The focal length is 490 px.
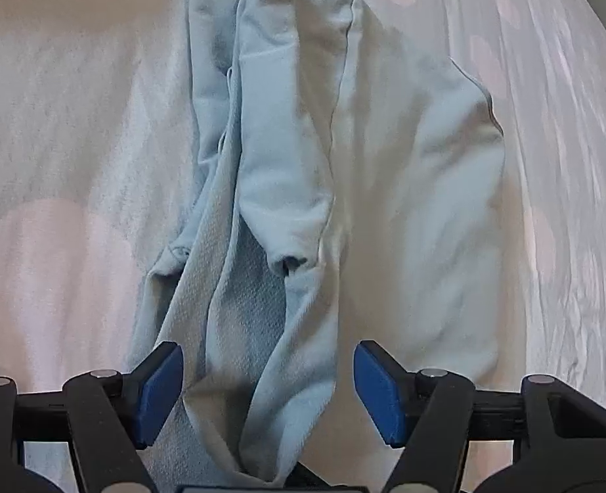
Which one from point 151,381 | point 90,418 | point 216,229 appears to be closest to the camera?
point 90,418

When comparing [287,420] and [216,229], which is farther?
[216,229]

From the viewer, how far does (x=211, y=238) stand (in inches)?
7.17

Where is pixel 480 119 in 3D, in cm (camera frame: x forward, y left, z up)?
(31.1, -12.2, 8.5)

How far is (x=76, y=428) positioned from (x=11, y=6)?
0.183 metres

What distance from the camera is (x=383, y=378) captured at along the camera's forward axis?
0.375 ft

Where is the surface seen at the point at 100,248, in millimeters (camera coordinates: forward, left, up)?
(176, 77, -1)

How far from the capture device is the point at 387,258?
0.809ft

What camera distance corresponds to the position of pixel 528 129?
1.539 ft

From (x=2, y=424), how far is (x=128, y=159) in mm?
137

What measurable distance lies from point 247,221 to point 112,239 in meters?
0.053

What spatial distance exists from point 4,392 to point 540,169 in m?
0.502

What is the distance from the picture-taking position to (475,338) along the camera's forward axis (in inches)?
10.69

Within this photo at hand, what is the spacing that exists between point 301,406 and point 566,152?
20.68 inches

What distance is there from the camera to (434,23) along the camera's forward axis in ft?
1.269

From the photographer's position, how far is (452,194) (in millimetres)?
291

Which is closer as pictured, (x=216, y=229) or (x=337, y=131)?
(x=216, y=229)

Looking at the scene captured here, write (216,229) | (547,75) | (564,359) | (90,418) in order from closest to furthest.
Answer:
(90,418), (216,229), (564,359), (547,75)

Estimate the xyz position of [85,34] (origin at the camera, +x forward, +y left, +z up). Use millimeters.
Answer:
(186, 95, 94)

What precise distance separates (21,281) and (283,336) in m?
0.096

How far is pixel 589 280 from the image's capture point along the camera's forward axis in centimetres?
49.8

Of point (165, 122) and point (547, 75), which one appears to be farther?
point (547, 75)

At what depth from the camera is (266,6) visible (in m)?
0.203
